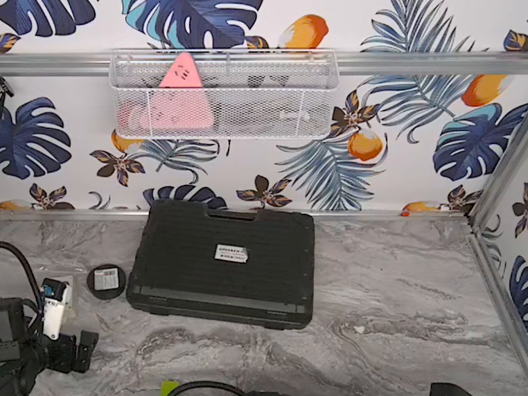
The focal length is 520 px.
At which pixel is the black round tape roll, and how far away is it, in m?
(106, 282), 1.089 m
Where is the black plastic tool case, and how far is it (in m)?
(192, 259), 1.064 m
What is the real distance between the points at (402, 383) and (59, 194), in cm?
86.9
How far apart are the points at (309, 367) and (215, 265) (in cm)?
27.6
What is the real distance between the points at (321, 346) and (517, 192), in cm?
57.0
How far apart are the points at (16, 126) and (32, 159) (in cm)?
9.7
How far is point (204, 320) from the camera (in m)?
1.050
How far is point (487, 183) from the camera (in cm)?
119.7
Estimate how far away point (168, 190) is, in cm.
123.5
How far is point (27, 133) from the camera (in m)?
1.105
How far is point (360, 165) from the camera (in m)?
1.174
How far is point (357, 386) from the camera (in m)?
0.965
